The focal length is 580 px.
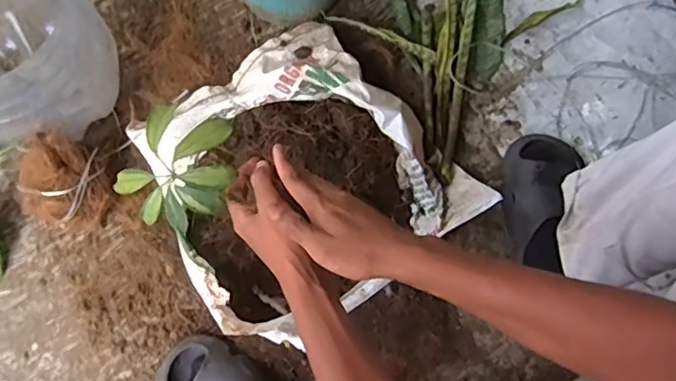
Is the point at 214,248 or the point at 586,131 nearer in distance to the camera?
the point at 214,248

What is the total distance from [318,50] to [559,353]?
0.539 metres

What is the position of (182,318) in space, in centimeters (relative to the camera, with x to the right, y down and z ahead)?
(-21.2, 17.5, 78.7)

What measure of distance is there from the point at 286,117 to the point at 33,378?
492 millimetres

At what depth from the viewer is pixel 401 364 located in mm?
766

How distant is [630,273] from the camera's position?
2.068 ft

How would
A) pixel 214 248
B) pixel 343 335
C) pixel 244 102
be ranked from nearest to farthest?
1. pixel 343 335
2. pixel 214 248
3. pixel 244 102

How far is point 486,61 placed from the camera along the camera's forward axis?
890 millimetres

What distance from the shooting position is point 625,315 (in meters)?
0.432

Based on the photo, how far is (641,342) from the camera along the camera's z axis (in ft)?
1.392

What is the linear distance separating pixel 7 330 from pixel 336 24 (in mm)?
638

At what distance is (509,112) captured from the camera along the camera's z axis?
88.8 centimetres

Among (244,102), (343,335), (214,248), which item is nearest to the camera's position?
(343,335)

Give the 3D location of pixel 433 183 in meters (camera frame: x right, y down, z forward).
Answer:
(0.137, -0.010, 0.831)

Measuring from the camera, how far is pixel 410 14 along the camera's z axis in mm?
912

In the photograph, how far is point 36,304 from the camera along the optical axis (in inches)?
31.30

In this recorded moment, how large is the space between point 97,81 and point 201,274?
1.036 feet

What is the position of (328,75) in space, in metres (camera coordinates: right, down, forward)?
(-0.014, -0.161, 0.810)

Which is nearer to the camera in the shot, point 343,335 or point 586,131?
point 343,335

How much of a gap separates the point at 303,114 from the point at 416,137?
0.169m

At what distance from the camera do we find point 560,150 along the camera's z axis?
0.821 meters

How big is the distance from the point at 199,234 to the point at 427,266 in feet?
1.231

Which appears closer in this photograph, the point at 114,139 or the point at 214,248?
the point at 214,248
